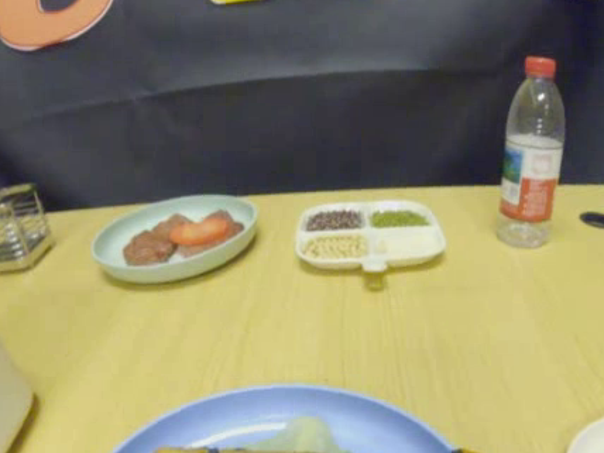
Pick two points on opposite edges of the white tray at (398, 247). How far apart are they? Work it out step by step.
True span ≈ 16.3 cm
Edge pixels: (295, 236), (443, 236)
Apparent span = 443 − 295 = 148 px
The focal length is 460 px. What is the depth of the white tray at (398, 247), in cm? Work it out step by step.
Depth = focal length × true span / apparent span = 460 × 16.3 / 148 = 50.7 cm
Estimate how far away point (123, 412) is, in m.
0.274
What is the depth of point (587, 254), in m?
0.474
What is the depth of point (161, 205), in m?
0.565
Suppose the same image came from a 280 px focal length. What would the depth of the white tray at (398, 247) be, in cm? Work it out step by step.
Depth = focal length × true span / apparent span = 280 × 16.3 / 148 = 30.8 cm
